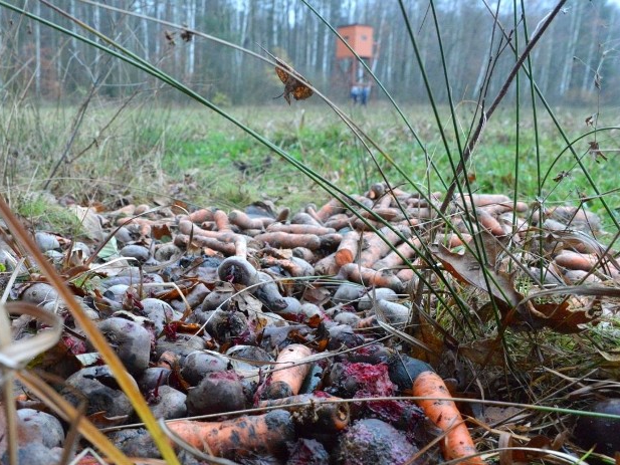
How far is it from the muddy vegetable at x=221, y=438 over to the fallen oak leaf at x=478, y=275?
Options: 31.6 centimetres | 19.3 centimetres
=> 31.6 centimetres
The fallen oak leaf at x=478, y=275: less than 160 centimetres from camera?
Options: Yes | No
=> Yes
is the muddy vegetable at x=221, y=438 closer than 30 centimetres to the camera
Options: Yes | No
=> No
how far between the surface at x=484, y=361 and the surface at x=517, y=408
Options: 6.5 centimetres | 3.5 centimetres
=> 6.5 centimetres
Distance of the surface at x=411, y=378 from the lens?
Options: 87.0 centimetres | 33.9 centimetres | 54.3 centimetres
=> 87.0 centimetres
